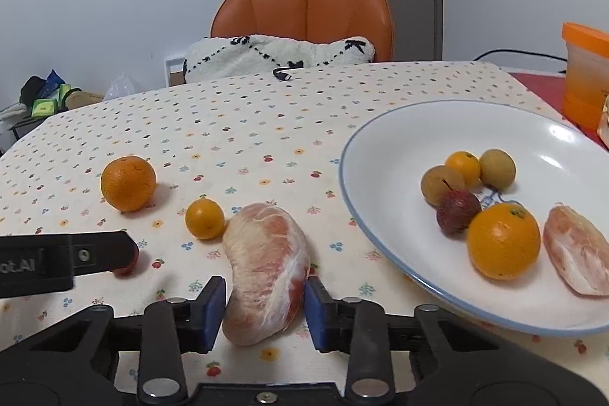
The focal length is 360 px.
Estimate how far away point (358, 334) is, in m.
0.079
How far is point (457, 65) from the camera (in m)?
0.427
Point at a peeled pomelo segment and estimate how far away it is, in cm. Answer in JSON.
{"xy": [263, 242], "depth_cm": 14.7}
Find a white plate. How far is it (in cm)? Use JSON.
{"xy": [385, 161], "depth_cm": 21.6}
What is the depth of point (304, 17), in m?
0.839
